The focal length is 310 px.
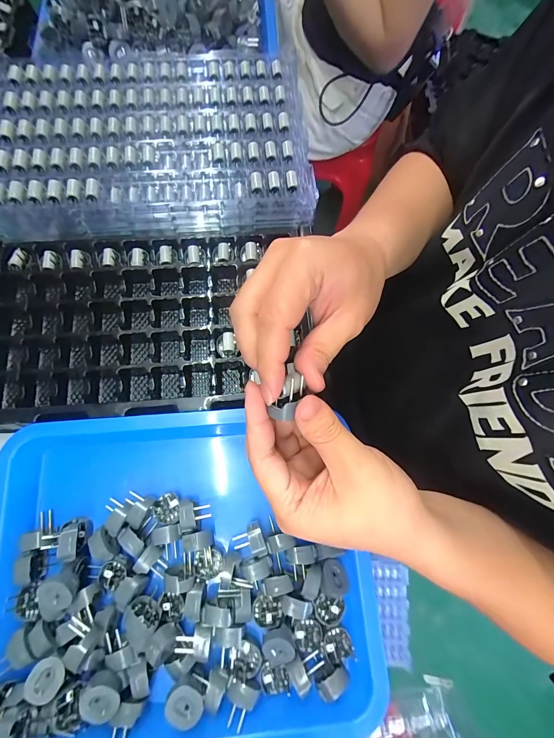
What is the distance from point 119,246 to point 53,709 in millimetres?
414

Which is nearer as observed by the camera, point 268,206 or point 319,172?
point 268,206

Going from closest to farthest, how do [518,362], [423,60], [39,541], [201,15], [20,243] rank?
[518,362]
[39,541]
[20,243]
[201,15]
[423,60]

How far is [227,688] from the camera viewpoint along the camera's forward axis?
25.3 cm

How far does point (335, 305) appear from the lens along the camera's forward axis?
0.652ft

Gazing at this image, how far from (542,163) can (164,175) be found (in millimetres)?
332

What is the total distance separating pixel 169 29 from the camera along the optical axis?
38.7 cm

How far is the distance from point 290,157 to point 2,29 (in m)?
0.491

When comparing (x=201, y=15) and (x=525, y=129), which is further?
(x=201, y=15)

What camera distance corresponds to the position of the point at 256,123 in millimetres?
355

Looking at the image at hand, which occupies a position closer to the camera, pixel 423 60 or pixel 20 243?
pixel 20 243

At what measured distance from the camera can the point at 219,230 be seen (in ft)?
1.140

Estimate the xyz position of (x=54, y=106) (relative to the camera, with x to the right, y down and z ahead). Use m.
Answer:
(-0.259, -0.304, 0.334)

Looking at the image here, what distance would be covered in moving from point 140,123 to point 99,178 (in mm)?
84

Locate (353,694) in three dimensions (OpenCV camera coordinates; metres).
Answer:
(0.060, 0.266, 0.263)

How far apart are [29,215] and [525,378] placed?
471 millimetres

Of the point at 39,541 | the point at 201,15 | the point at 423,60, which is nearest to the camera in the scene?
the point at 39,541

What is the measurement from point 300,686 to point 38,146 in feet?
1.916

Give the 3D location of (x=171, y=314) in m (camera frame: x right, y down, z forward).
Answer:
(-0.124, -0.063, 0.349)

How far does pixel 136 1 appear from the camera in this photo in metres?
0.374

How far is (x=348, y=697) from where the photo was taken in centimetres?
26.3

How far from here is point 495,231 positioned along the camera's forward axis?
24.1 cm

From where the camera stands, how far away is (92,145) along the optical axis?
12.79 inches
